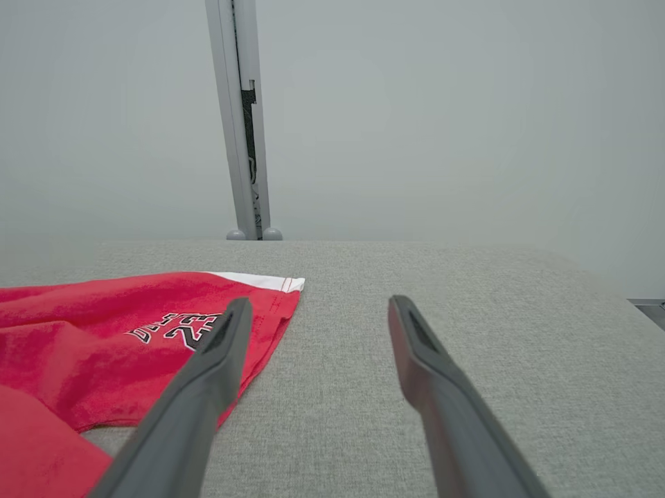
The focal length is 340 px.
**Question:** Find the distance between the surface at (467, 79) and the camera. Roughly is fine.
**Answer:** 57 cm

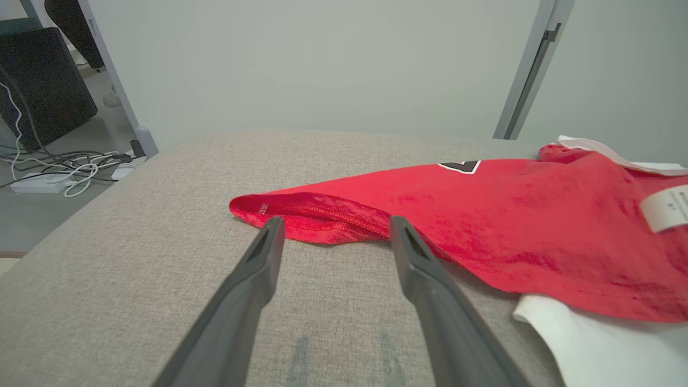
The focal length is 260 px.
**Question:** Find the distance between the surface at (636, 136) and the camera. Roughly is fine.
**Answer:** 62 cm

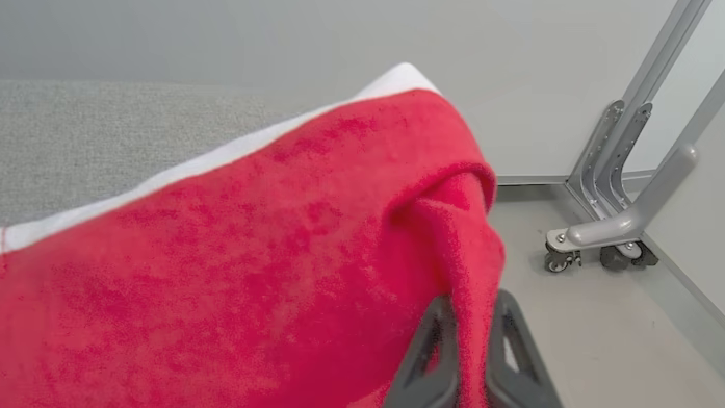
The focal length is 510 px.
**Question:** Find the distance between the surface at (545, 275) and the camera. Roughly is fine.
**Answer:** 71 cm

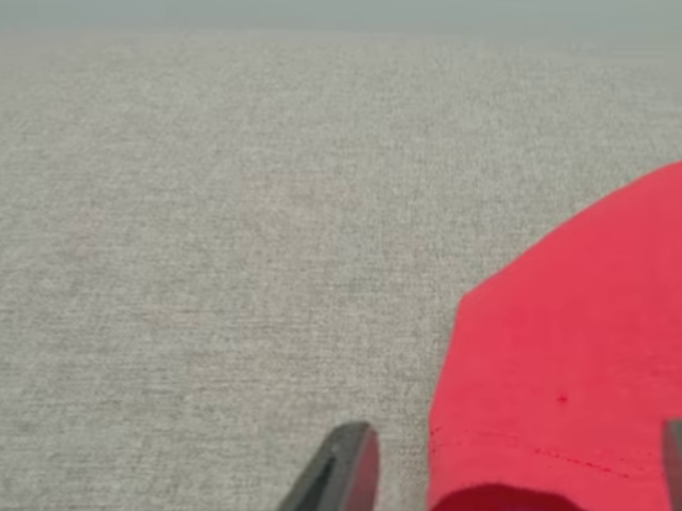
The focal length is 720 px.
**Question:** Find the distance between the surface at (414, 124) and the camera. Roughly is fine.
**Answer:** 29 cm

